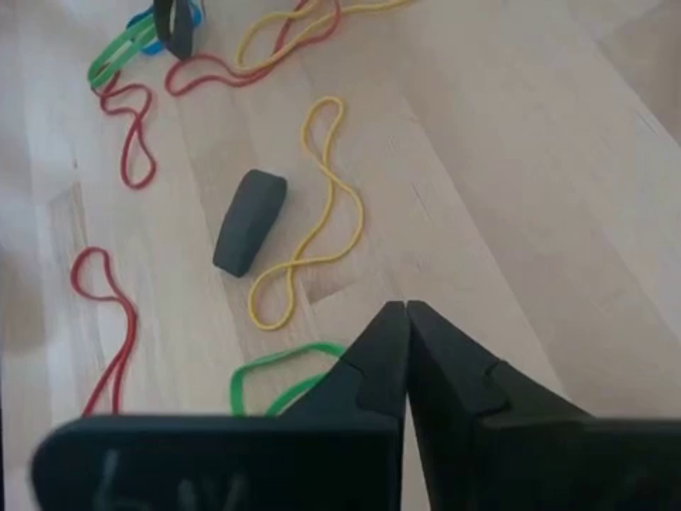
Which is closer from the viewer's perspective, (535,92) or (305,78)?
(535,92)

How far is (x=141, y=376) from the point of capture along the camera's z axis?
274 millimetres

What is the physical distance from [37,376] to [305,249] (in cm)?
20.3

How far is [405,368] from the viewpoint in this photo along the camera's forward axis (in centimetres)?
7.8

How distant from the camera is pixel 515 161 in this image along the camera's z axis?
0.222 m

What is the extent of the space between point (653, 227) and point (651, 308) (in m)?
0.035

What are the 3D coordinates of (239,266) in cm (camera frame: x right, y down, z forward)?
(-5.6, 0.6, 25.8)

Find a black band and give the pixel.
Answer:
[246,222]

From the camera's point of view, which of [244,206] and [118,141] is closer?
[244,206]

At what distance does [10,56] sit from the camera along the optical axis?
44.1 cm

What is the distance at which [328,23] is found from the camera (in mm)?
296

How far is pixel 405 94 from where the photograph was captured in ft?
0.847

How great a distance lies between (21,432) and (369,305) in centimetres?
24.2

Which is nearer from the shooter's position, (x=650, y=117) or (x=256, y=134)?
(x=650, y=117)

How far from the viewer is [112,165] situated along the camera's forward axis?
338mm

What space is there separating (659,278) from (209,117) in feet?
0.901

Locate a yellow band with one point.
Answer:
[327,212]

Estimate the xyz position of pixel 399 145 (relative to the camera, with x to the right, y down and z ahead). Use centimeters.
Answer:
(3.2, -6.0, 25.0)

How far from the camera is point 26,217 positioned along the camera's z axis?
361 mm
